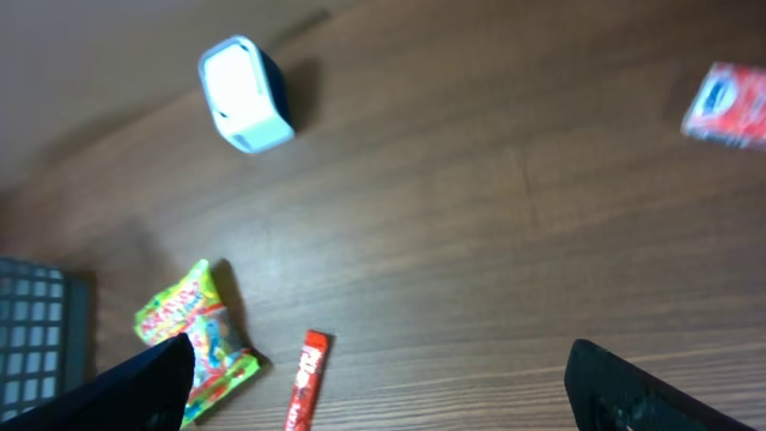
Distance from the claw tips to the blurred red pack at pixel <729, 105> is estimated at 379 millimeters.
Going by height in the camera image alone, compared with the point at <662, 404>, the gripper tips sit higher.
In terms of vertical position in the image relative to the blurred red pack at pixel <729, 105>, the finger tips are further down.
